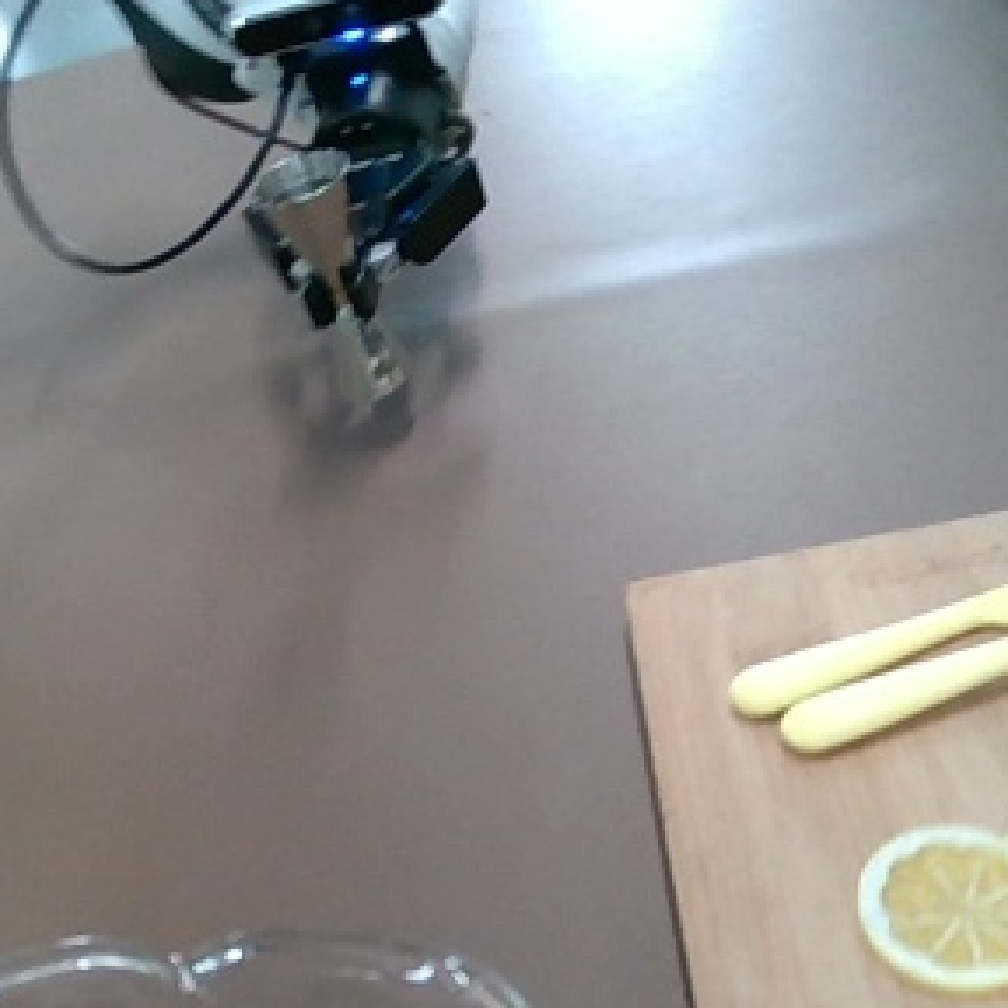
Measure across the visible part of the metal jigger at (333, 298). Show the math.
True size ~ 14.4 cm
Opposite edges: (295, 154), (365, 414)
Apparent size = sqrt((365 - 295)**2 + (414 - 154)**2) = 269 px
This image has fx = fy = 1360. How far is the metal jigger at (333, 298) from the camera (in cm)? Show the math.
Depth = focal length * true size / apparent size = 1360 * 14.4 / 269 = 72.8 cm
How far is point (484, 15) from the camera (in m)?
1.186
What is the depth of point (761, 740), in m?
0.474
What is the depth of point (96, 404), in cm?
84.6
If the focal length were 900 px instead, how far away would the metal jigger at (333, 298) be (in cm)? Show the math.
Depth = focal length * true size / apparent size = 900 * 14.4 / 269 = 48.2 cm
